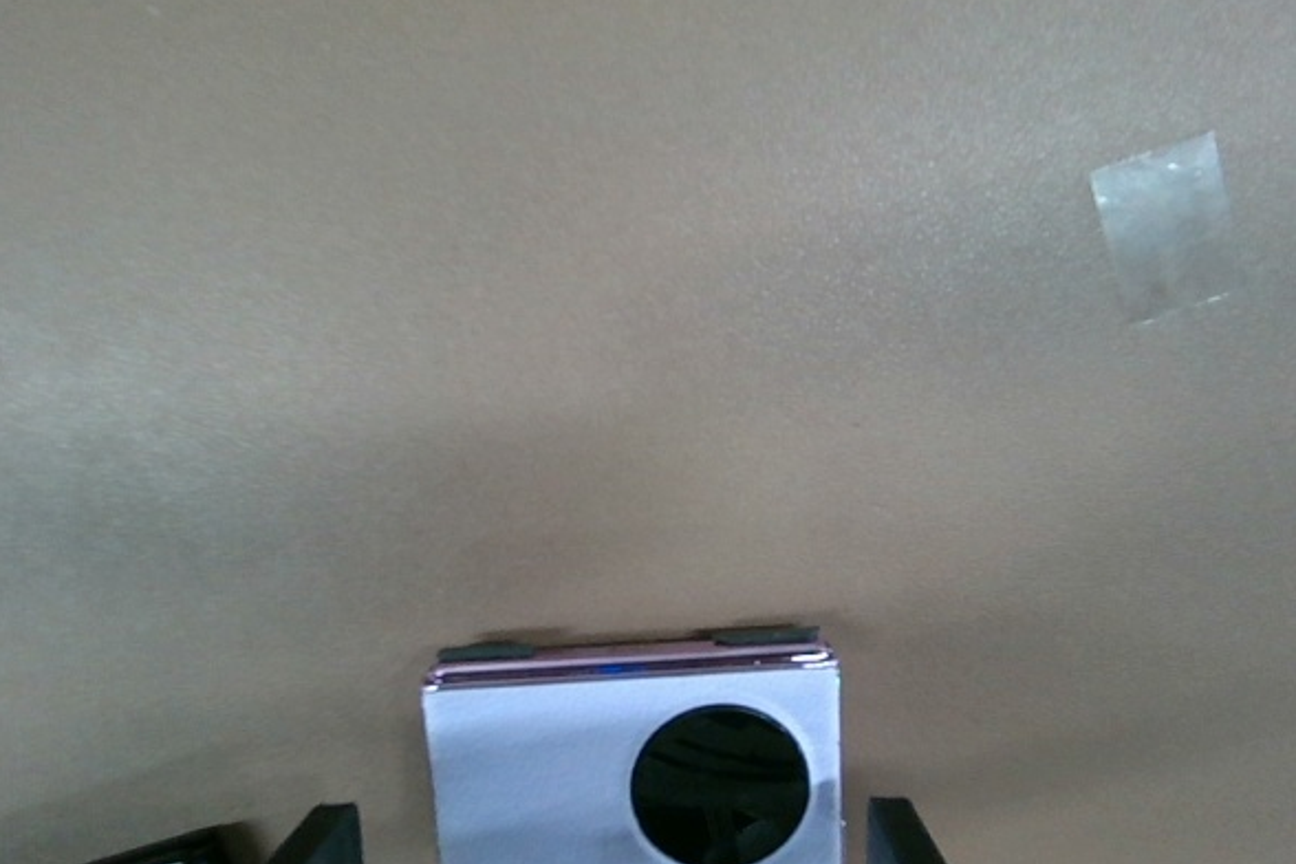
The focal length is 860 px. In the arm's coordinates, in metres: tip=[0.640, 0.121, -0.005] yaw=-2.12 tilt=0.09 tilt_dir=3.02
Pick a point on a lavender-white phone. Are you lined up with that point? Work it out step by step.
Lavender-white phone: at (633, 838)
Spot straight below the gripper: (618, 817)
Error right in the picture ~ 0.003 m
Error up in the picture ~ 0.002 m
Picture right, in the arm's axes = (cos(yaw), sin(yaw)) = (cos(-2.12), sin(-2.12)) = (-0.522, -0.853)
Picture up, in the arm's axes = (-sin(yaw), cos(yaw)) = (0.853, -0.522)
Move = error right * picture right + error up * picture up = 0.003 * (-0.522, -0.853) + 0.002 * (0.853, -0.522) = (0.000, -0.004) m
Target = tip + move = (0.640, 0.121) + (0.000, -0.004) = (0.640, 0.117) m
Distance to move = sqrt(0.000**2 + (-0.004)**2) = 0.004 m
Lined up (within 0.02 m)? 0.004 < 0.02, so yes
